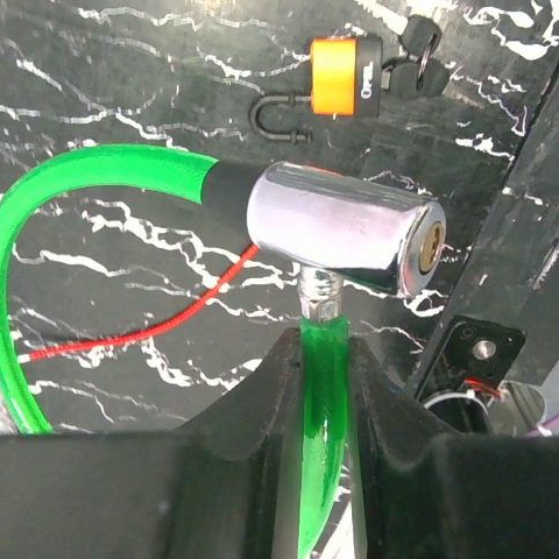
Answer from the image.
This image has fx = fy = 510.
Input: Would you say the chrome cylinder at 354,227 or the key at 409,87 is farther from the camera? Tell me briefly.
Output: I think the key.
